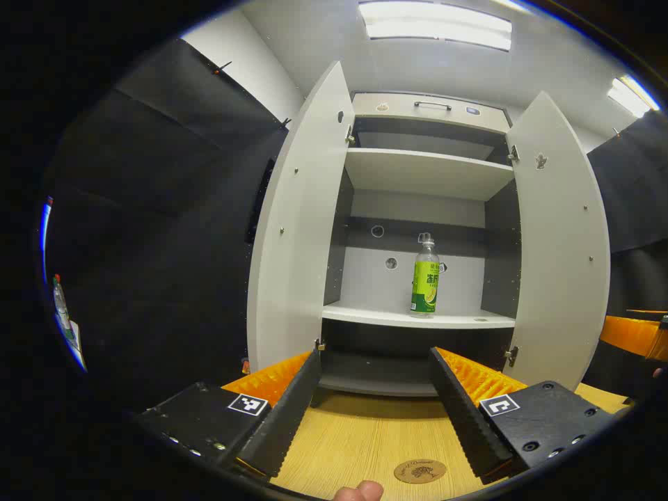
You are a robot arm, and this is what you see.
What distance separates the surface at <405, 88> from the white cabinet seen at <419, 174>?
(a) 3.438 meters (b) 1.789 meters
=> (b)
Distance from camera: which is greater, the surface at <337, 130> or the white cabinet seen at <419, 174>?
(a) the surface at <337, 130> (b) the white cabinet seen at <419, 174>
=> (b)
Which sits further from the lens, the surface at <306, 119> or the surface at <405, 88>?
(a) the surface at <405, 88> (b) the surface at <306, 119>
=> (a)
What is the distance between the camera and the surface at <520, 216>?
(a) 0.384 meters (b) 0.202 meters
=> (a)
I want to know how far the surface at <448, 263> is from the camera.
(a) 0.211 meters (b) 0.650 meters (c) 1.140 meters (d) 0.370 meters
=> (b)
